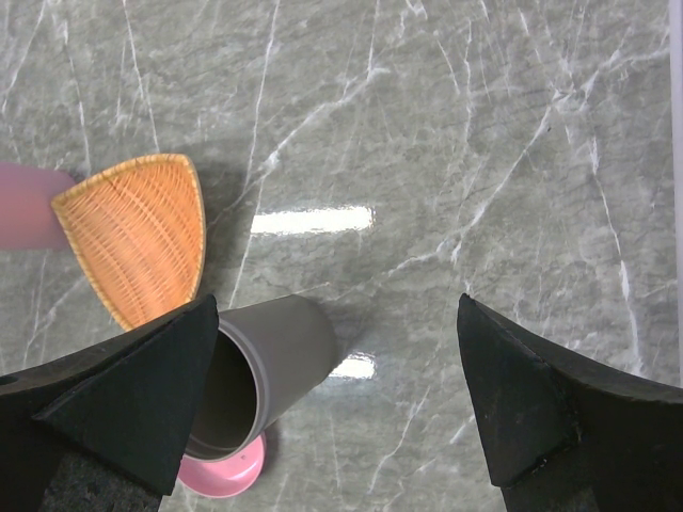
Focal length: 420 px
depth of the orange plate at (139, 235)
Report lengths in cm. Its depth is about 50.5cm.
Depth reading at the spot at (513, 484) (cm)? Estimated at 9.7cm.
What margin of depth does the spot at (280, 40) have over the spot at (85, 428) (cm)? I'd say 37.1cm.
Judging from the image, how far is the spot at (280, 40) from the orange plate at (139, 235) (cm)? They're about 28.0cm apart.
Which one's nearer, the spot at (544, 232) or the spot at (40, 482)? The spot at (40, 482).
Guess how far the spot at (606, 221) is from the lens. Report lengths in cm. The depth is 36.1cm.
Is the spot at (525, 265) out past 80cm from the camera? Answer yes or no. No.
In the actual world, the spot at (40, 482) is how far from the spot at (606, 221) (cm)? Somewhere around 40.6cm.
